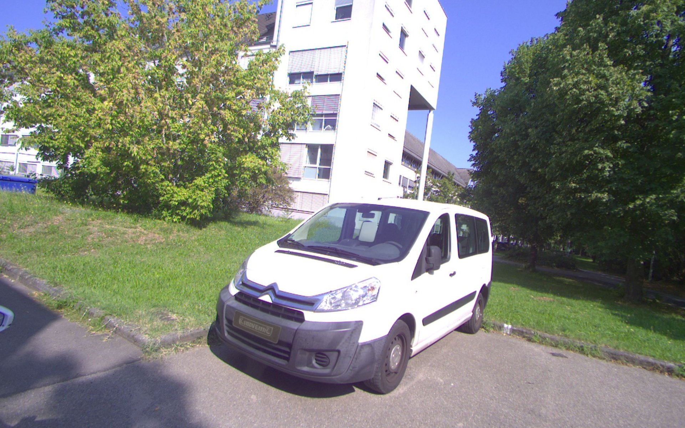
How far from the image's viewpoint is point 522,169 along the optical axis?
12551mm

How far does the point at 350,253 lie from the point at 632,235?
1022cm

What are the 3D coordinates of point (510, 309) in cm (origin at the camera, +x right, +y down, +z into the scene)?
(331, 165, 701)

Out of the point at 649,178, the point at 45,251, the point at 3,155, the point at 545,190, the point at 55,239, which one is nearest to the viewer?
the point at 45,251

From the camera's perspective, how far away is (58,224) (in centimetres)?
806

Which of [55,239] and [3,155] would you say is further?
[3,155]

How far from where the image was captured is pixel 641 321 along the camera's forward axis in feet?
24.7

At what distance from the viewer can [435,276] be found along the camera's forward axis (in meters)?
3.77

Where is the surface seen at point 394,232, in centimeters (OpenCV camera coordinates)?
(70, 12, 484)

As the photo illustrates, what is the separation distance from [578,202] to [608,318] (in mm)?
3657

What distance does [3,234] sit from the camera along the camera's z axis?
7361mm

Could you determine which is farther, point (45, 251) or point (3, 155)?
point (3, 155)

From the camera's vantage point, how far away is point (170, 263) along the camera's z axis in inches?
269

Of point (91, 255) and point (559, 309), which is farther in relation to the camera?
point (559, 309)

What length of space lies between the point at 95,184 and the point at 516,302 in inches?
449

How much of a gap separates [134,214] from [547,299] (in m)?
11.6

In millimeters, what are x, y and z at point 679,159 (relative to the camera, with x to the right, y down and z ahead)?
(7913, -1442, 8299)

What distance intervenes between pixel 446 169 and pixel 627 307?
221 ft

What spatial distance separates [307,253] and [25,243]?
22.6 ft

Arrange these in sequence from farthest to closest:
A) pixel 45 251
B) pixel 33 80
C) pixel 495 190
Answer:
pixel 495 190 > pixel 33 80 > pixel 45 251

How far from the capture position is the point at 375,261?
330 centimetres

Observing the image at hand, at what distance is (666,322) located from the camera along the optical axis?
26.0ft

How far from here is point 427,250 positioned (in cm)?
366
